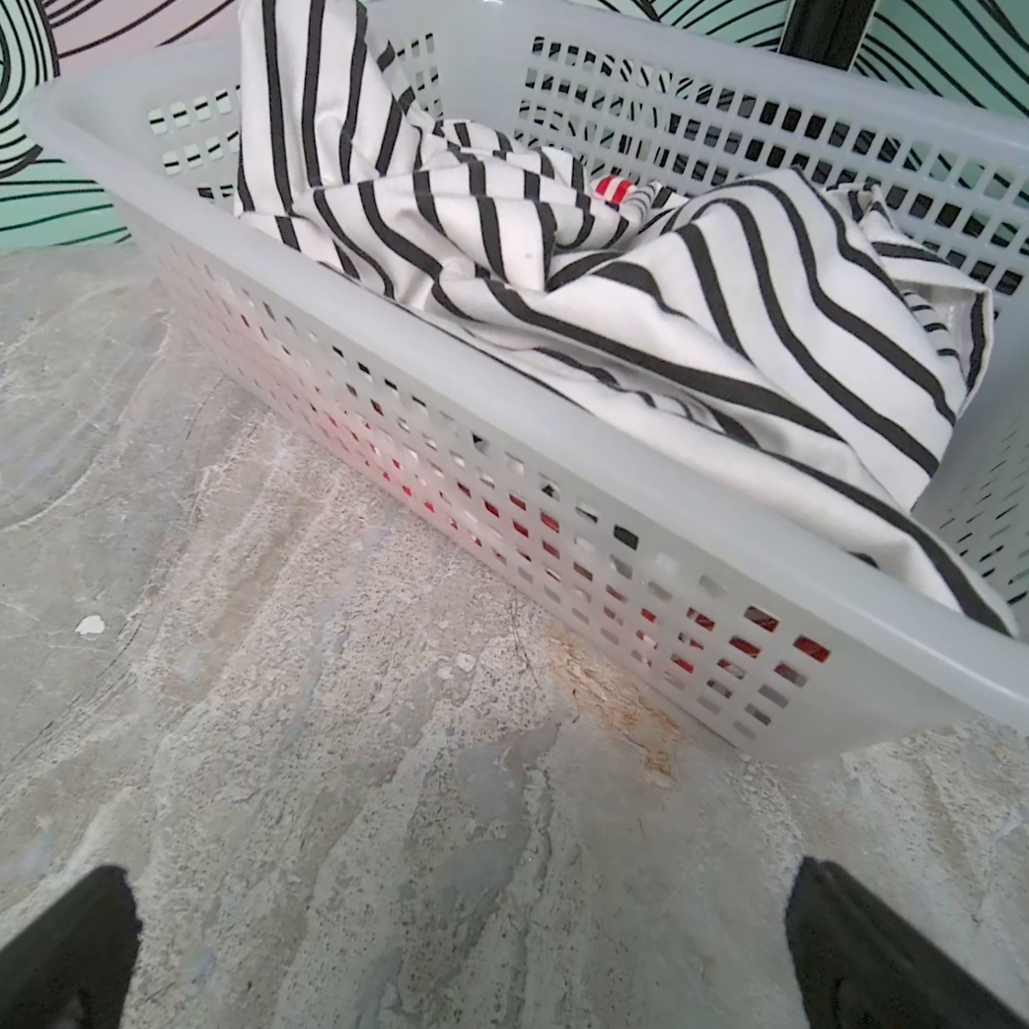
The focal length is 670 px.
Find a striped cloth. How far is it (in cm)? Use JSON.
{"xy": [743, 319], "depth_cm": 20.2}
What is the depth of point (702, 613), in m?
0.15
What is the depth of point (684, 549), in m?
0.14
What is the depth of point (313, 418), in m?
0.25
